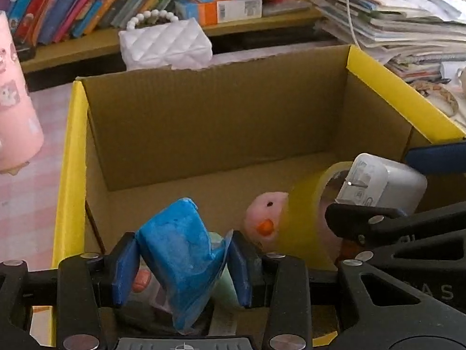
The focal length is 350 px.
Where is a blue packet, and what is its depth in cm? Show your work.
Pixel: (178, 252)
Edges: (167, 207), (208, 298)
Span in the image = sqrt((208 - 167)^2 + (298 - 207)^2) = 100 px
Real span ≈ 4.2 cm
Depth = focal length * real span / span in the image = 350 * 4.2 / 100 = 14.7 cm
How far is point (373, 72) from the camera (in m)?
0.25
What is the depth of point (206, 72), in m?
0.27
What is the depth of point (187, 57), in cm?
48.1
